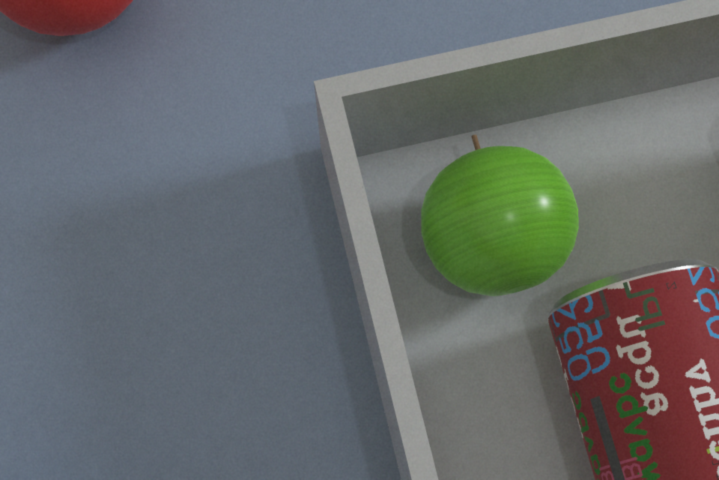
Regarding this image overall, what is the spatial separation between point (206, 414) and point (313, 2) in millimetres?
215

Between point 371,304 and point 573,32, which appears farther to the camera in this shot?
point 573,32

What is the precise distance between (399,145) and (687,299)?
16.1cm

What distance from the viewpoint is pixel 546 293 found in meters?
0.494

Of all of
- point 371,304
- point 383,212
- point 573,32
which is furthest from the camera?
point 383,212

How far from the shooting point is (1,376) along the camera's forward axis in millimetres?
486

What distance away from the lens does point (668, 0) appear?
54.2 centimetres

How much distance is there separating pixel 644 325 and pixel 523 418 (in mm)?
86

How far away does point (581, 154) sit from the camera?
0.514 meters

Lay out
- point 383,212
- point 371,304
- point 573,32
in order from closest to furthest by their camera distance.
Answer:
point 371,304 → point 573,32 → point 383,212

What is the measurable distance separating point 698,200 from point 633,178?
0.032 metres

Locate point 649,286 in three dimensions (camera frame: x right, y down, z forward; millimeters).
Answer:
(115, 18, 418)

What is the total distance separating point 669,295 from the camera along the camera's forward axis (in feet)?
1.368

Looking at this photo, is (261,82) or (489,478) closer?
(489,478)

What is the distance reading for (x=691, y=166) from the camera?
20.16 inches

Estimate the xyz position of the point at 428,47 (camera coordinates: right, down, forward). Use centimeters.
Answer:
(3.5, -9.7, 53.5)

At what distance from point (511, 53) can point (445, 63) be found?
1.13 inches

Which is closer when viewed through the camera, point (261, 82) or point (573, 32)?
point (573, 32)

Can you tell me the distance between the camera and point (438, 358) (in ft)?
1.590

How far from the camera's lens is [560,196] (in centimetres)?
44.4

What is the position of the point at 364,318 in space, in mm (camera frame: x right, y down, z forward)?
(2, 35, 474)

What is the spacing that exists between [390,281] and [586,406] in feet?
0.370

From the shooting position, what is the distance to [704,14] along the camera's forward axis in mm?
456
